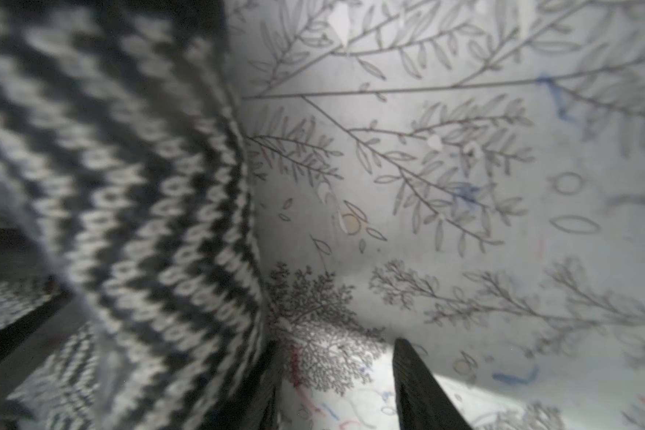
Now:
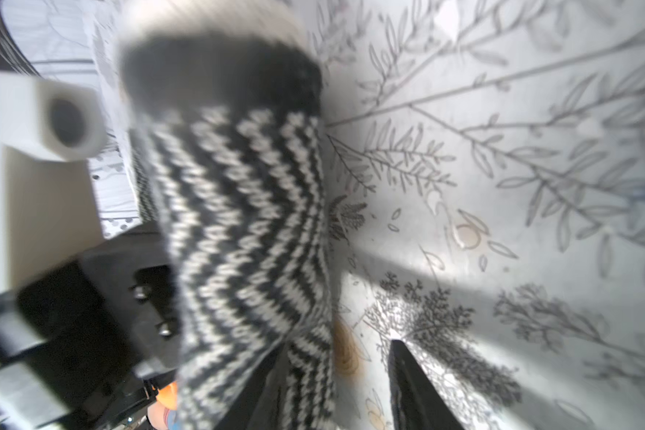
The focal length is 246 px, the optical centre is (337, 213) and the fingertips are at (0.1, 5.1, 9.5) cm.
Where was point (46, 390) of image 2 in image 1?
out of view
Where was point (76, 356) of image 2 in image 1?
out of view
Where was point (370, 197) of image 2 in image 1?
[260, 186]
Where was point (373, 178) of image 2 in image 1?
[263, 165]
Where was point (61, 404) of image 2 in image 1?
out of view
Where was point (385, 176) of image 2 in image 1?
[276, 165]
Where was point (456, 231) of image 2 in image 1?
[341, 219]
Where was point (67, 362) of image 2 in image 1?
out of view
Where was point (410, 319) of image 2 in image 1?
[299, 303]
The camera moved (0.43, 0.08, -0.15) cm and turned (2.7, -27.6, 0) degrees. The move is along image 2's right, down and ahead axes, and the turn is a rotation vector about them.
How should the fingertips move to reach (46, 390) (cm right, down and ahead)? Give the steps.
Match in image 1: out of view, so can't triangulate
Estimated depth ≈ 9.6 cm
Right of the camera ≈ -11.4 cm
Down from the camera ≈ 6.4 cm
From the fingertips = (right, down, depth) − fingertips = (-11.4, 6.4, 9.6) − (0.1, 5.1, 9.5) = (-11.5, 1.3, 0.1) cm
Would the fingertips close on that exact spot? no
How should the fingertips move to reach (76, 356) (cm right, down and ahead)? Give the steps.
Match in image 1: out of view, so can't triangulate
Estimated depth ≈ 10.5 cm
Right of the camera ≈ -11.2 cm
Down from the camera ≈ 5.7 cm
From the fingertips = (right, down, depth) − fingertips = (-11.2, 5.7, 10.5) − (0.1, 5.1, 9.5) = (-11.3, 0.6, 1.0) cm
Would the fingertips close on that exact spot? no
